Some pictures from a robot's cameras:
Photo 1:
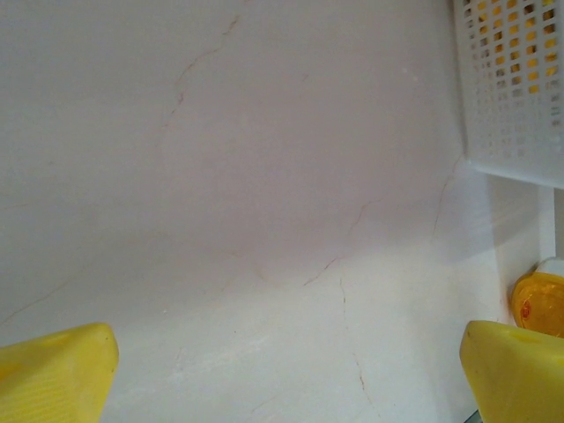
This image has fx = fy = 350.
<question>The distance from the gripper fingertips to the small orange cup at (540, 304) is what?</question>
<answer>44.4 cm</answer>
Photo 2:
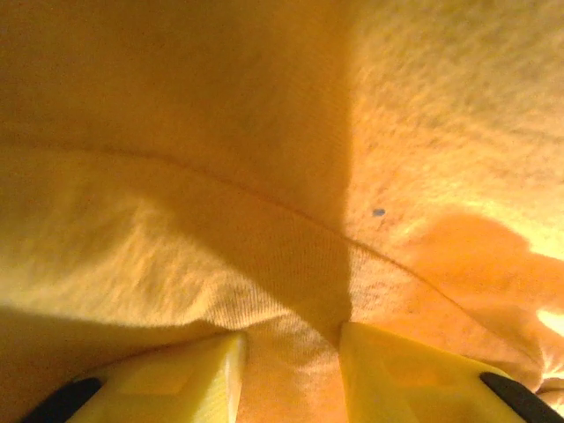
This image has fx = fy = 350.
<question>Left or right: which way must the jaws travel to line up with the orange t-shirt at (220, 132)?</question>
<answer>Left</answer>
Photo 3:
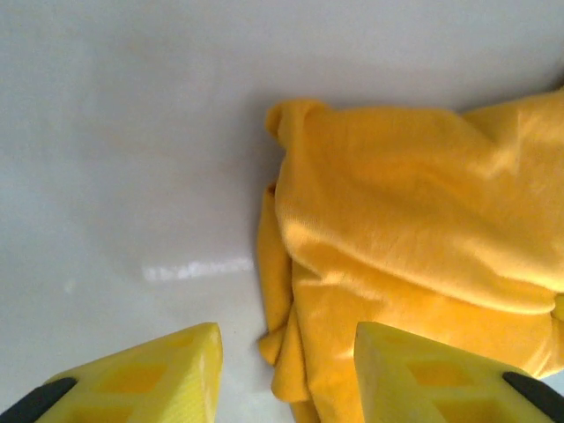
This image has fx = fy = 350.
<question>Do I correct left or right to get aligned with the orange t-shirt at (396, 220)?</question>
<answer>Right</answer>
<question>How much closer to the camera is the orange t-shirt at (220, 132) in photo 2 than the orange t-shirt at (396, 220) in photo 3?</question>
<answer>6.8 cm</answer>
